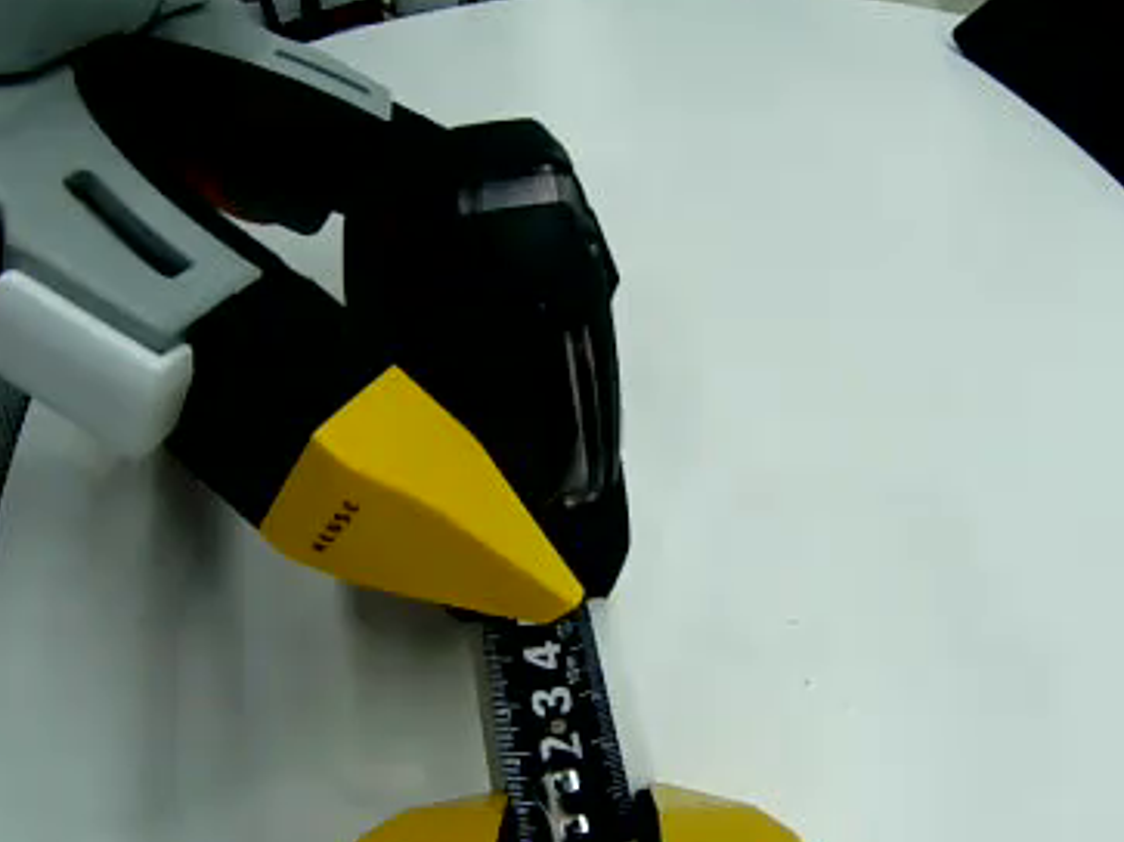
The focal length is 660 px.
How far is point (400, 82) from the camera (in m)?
0.303
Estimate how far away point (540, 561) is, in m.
0.099
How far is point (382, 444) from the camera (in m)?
0.088
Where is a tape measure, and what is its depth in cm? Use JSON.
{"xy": [555, 747], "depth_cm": 11.4}
